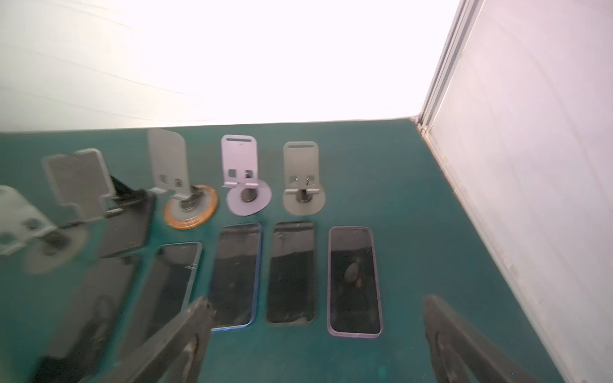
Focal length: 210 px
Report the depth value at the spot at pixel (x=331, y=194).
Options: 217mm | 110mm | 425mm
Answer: 425mm
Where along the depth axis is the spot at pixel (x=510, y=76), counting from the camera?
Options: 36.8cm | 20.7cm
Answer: 36.8cm
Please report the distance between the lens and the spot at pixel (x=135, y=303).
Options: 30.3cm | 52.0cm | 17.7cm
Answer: 30.3cm
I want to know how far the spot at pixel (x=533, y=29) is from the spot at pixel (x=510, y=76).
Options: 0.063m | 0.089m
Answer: 0.063m
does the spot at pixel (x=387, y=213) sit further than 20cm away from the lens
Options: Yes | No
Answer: Yes
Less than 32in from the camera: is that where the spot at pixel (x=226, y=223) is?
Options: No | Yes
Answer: Yes
